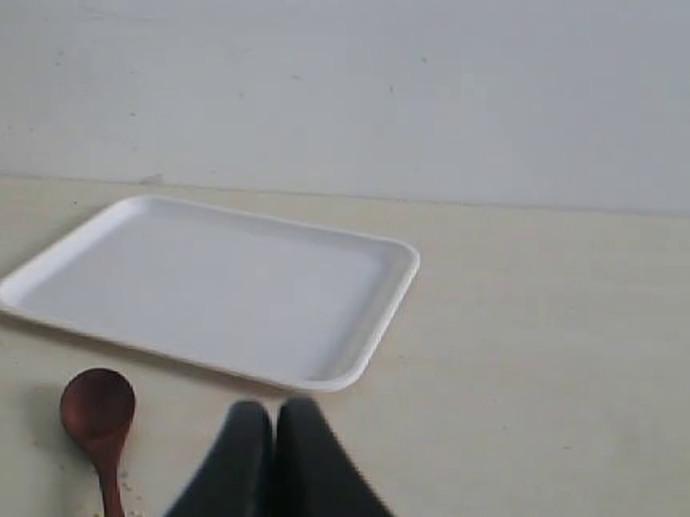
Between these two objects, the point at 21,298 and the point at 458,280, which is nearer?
the point at 21,298

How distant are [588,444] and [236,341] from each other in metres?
0.21

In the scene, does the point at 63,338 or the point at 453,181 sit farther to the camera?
the point at 453,181

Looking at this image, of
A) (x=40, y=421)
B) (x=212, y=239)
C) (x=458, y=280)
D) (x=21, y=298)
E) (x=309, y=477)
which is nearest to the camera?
(x=309, y=477)

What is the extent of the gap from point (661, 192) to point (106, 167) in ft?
1.55

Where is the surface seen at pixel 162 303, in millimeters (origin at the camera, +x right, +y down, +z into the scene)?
(-123, 30, 524)

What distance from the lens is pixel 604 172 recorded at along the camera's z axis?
0.66 metres

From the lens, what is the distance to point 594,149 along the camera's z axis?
0.65m

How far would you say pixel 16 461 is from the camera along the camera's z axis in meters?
0.39

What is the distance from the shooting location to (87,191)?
681 millimetres

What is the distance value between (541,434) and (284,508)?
361 millimetres

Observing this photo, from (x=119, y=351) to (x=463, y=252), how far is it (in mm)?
271

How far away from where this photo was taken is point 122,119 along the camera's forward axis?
0.67 metres

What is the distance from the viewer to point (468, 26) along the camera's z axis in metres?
0.61

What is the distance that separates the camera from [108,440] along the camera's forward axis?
0.40 metres

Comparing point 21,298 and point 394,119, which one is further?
point 394,119

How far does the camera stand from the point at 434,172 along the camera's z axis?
67.4 cm

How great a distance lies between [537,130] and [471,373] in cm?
25.4

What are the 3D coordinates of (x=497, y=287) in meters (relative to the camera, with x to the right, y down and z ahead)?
(0.106, 0.020, 0.565)

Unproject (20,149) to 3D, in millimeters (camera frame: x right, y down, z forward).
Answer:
(-295, -99, 697)

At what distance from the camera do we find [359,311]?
0.53 m

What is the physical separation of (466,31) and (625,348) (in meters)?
0.26

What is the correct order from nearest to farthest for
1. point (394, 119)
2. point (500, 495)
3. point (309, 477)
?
point (309, 477)
point (500, 495)
point (394, 119)
